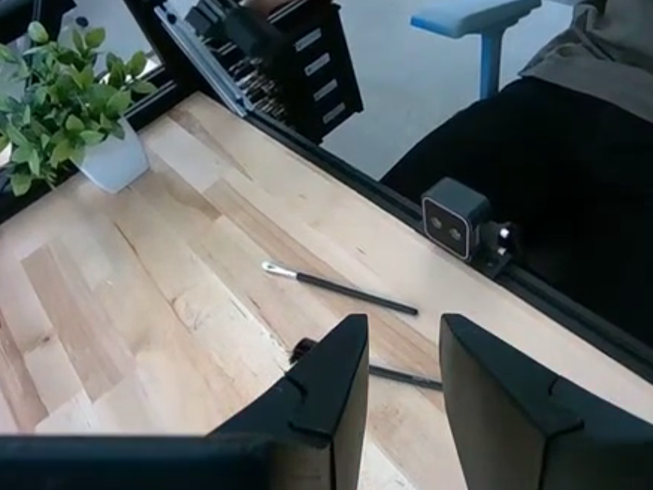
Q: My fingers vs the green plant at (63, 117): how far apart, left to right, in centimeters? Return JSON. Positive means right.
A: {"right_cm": -27.8}
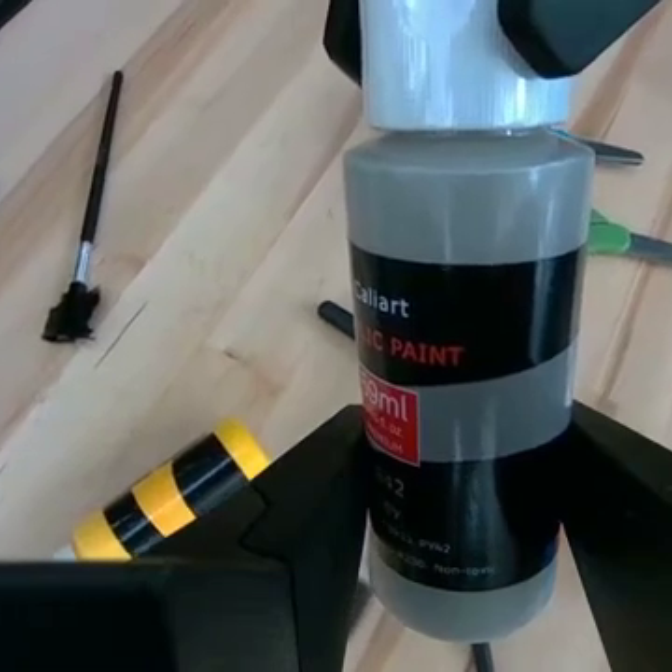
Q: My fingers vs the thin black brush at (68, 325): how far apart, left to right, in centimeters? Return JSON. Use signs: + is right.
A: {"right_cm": -16.7}
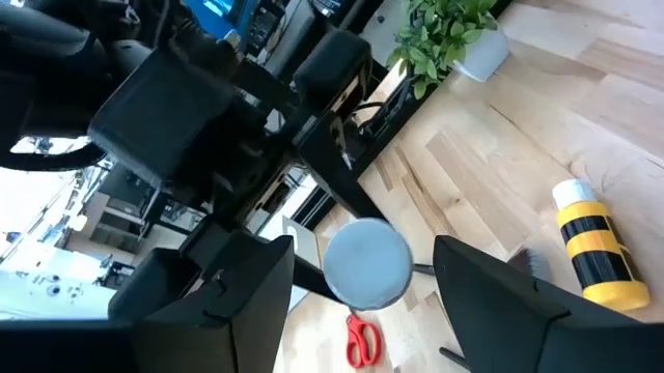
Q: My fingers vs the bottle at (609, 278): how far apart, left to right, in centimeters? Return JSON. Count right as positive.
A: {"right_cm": 17.1}
